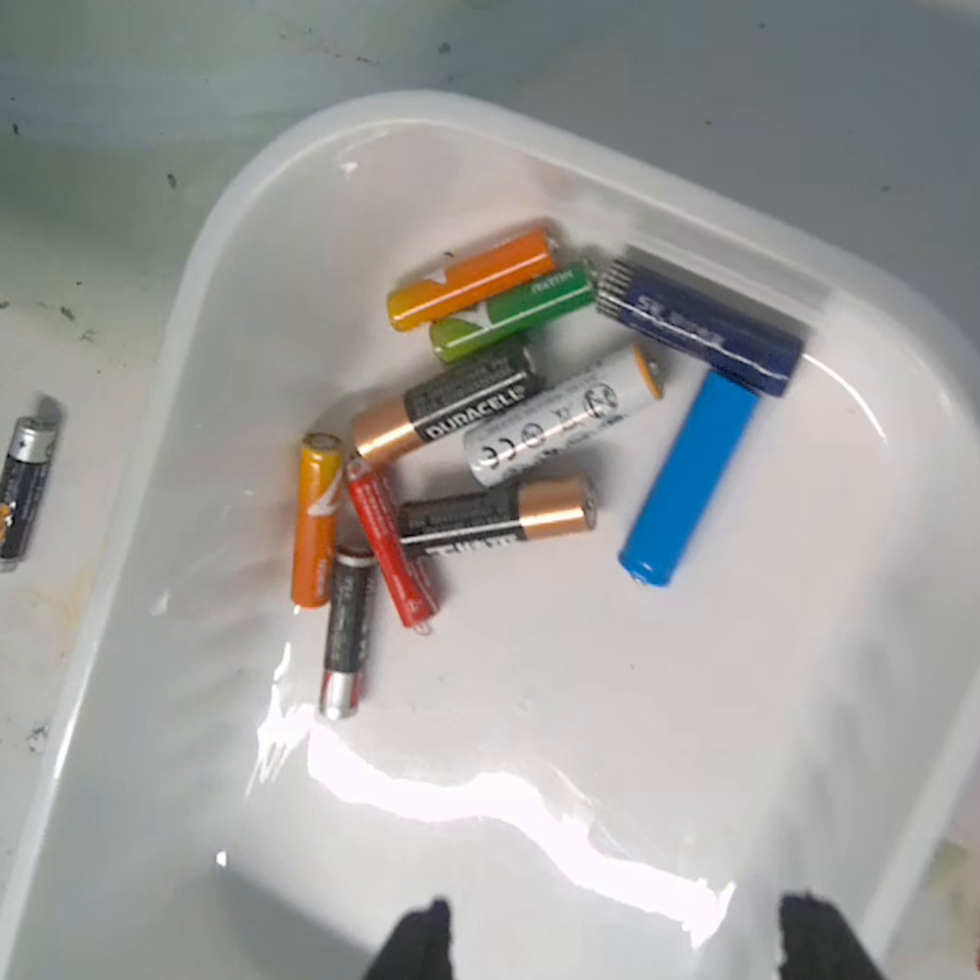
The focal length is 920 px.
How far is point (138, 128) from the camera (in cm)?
25.3
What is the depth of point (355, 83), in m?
0.238
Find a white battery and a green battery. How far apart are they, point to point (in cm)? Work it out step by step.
White battery: at (613, 387), depth: about 22.2 cm
Green battery: at (558, 291), depth: about 21.9 cm
Gap in the image plane: about 2.5 cm
Depth gap = 22.2 - 21.9 = 0.3 cm
Total distance = sqrt(gap in the image plane^2 + depth gap^2) = sqrt(2.5^2 + 0.3^2) = 2.5 cm
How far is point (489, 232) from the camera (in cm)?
22.9
